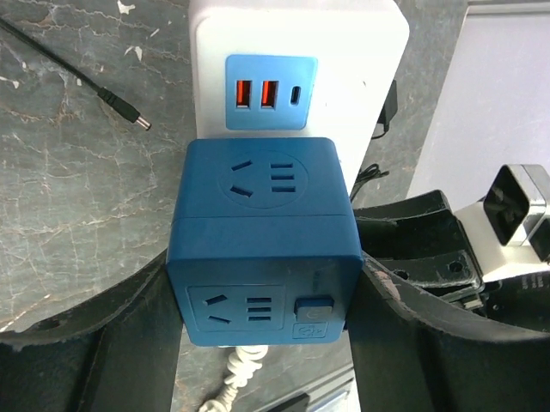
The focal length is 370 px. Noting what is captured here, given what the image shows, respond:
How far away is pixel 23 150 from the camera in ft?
0.64

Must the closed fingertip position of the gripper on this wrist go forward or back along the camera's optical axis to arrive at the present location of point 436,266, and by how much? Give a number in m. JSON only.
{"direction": "forward", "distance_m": 0.085}

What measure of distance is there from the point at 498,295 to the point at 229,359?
0.858ft

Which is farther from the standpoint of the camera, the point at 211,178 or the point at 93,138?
the point at 93,138

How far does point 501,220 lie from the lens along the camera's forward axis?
0.25m

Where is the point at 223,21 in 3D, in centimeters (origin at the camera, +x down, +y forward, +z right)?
(-5.9, 11.9, -1.6)

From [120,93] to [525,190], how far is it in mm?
254

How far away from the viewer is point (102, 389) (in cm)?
7.0

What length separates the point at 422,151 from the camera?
28.56 inches

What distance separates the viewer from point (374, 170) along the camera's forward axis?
18.64 inches

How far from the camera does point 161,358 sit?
0.11 meters

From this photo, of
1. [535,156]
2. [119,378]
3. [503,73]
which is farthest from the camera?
[503,73]

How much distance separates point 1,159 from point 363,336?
0.635 feet

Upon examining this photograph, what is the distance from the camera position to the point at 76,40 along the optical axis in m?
0.20

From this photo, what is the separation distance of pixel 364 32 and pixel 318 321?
10.1 cm

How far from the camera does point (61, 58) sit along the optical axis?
0.20 meters

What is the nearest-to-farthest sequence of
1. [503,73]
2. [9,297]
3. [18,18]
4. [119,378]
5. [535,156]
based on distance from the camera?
[119,378], [18,18], [9,297], [535,156], [503,73]

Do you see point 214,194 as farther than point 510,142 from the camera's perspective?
No

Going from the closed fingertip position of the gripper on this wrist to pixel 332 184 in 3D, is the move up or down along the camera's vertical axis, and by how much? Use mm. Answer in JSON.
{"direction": "up", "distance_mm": 27}

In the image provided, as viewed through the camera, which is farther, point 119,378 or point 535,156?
point 535,156

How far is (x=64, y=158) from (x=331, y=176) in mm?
161

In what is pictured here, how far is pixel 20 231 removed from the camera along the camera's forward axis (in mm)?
204

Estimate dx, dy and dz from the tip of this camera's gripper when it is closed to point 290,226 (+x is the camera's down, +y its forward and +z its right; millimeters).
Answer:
(-13, -31, 9)

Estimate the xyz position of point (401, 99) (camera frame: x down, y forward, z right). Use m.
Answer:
(-0.159, 0.559, 0.190)

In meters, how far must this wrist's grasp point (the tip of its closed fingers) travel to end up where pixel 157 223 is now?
0.15

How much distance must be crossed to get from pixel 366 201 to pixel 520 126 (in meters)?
0.33

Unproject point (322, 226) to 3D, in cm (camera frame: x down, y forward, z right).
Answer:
(0.6, 11.9, 1.5)
